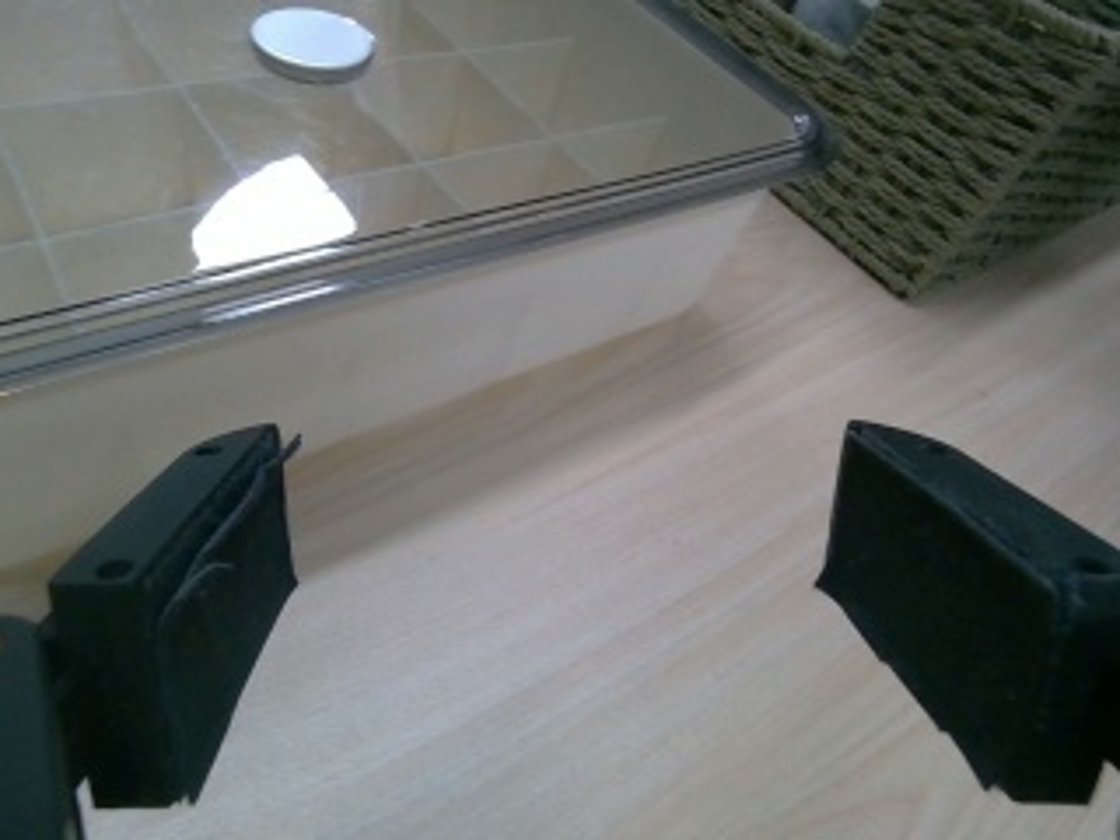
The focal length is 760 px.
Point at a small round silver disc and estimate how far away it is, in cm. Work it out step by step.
Pixel: (313, 40)
Opposite edges: (253, 45), (372, 45)
Size in the image = 372 - 253 = 119 px
Real size: about 3.4 cm
Depth = focal length * real size / size in the image = 760 * 3.4 / 119 = 21.7 cm
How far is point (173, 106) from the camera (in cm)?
25.0
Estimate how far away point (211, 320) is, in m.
0.155
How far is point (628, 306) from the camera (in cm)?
26.6
